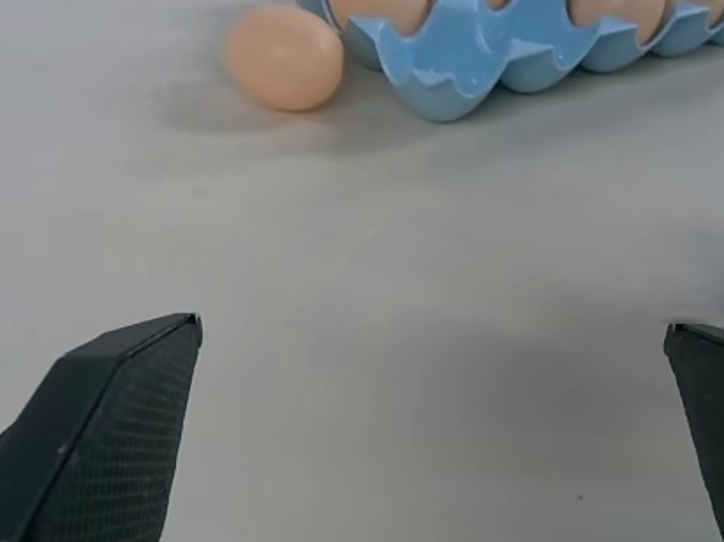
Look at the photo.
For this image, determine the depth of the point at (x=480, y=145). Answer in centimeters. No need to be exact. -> Approximately 27 cm.
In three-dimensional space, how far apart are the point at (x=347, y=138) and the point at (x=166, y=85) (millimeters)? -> Approximately 84 mm.
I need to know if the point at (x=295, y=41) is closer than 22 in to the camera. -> Yes.
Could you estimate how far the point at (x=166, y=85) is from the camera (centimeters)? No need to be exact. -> Approximately 29 cm.
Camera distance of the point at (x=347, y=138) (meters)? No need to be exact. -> Approximately 0.27 m.
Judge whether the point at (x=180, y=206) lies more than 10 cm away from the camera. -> Yes.
